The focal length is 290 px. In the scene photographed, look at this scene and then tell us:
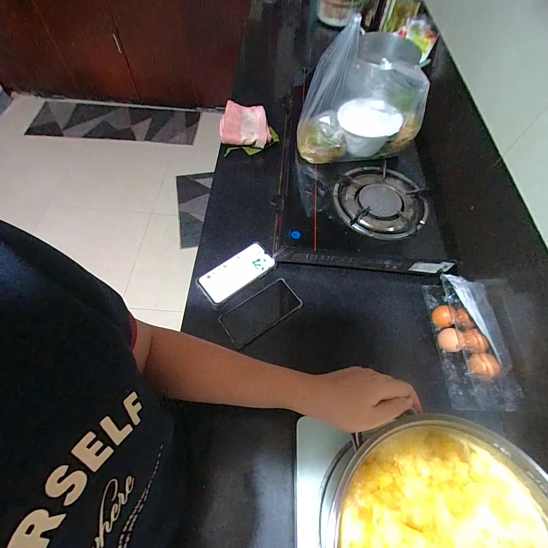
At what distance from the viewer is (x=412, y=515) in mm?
309

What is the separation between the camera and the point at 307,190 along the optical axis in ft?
2.538

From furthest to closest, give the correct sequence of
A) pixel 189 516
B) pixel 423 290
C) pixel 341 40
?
pixel 423 290
pixel 341 40
pixel 189 516

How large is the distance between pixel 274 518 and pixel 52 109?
2872 mm

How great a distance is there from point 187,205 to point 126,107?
1.080 m

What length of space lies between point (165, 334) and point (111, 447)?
0.178 m

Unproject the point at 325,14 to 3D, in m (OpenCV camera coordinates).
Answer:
(0.204, -1.033, 1.139)

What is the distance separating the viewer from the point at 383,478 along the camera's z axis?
1.052ft

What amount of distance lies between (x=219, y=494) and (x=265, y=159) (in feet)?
2.544

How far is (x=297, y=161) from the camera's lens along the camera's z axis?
2.350 feet

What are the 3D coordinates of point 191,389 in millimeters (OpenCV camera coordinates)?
(-96, 134, 332)

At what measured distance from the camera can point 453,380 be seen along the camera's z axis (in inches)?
20.94

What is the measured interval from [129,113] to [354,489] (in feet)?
8.425

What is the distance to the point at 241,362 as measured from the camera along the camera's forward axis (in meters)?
0.356

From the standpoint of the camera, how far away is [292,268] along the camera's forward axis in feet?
2.084

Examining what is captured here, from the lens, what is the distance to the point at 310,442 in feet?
1.427

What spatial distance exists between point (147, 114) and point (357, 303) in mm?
2277

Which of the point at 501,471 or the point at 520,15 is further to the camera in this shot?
the point at 520,15

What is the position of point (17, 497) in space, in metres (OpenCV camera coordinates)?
(-0.143, 0.124, 0.159)

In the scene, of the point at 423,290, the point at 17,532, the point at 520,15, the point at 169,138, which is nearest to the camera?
the point at 17,532

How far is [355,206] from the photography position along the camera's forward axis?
24.36 inches

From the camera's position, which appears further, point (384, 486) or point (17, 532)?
point (384, 486)

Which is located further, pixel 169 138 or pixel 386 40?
pixel 169 138
